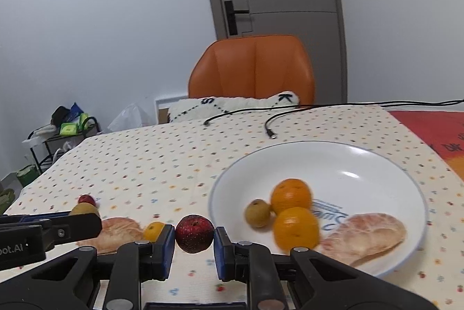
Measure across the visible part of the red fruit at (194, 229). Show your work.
Real size: about 2.1 cm
Edges: (194, 215), (194, 253)
Size in pixels = 253 - 215 = 38 px
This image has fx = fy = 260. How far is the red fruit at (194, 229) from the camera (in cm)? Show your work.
Distance from the camera = focal length * real size / size in pixels = 260 * 2.1 / 38 = 14.4 cm
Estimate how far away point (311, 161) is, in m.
0.292
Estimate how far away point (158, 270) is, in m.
0.092
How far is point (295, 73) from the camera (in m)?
0.784
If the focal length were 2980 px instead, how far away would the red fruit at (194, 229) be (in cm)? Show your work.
Distance from the camera = focal length * real size / size in pixels = 2980 * 2.1 / 38 = 164.7 cm
